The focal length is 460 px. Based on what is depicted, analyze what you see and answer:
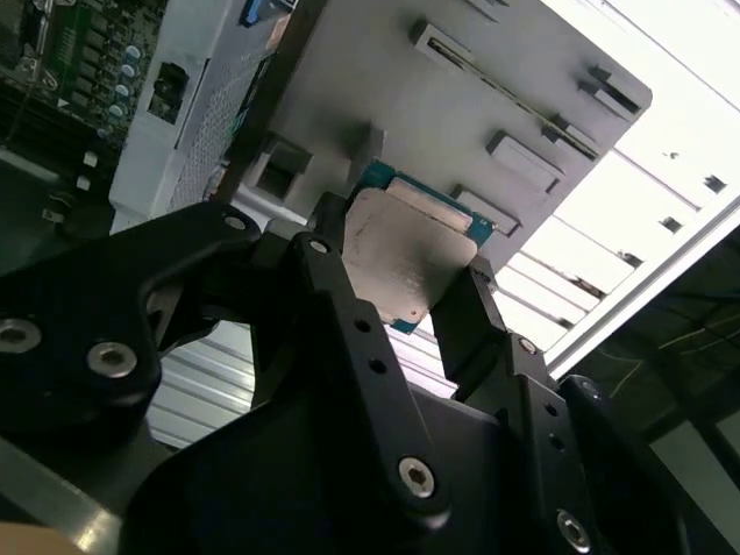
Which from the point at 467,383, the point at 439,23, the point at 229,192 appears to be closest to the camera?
the point at 467,383

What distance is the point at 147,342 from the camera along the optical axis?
0.225 feet

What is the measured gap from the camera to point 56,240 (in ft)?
0.953

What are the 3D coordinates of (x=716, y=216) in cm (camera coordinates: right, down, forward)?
(27.2, -4.7, 35.8)

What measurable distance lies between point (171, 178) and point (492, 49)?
219mm

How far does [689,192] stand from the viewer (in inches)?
13.80

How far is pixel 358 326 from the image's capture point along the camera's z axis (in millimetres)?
91

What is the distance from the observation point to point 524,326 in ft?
1.396

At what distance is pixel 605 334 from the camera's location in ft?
1.398

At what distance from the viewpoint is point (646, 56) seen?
0.977 ft

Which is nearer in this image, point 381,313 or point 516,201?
point 381,313

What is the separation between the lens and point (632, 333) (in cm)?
142.8

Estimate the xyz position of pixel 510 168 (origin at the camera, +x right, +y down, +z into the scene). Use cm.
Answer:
(9.8, -7.7, 32.3)

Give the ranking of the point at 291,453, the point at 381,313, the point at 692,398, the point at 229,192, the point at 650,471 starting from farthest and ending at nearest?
the point at 692,398, the point at 229,192, the point at 381,313, the point at 650,471, the point at 291,453

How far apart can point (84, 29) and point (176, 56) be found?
19.0 cm

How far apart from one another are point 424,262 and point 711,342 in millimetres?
1695

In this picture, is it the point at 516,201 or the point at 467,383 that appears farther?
the point at 516,201

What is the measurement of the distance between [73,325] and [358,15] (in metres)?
0.277

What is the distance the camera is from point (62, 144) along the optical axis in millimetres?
317

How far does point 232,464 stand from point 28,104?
348 millimetres

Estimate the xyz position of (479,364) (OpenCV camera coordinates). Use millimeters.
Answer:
(31, 24, 128)

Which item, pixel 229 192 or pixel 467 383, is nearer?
pixel 467 383

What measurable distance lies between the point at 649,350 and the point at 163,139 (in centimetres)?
165.5
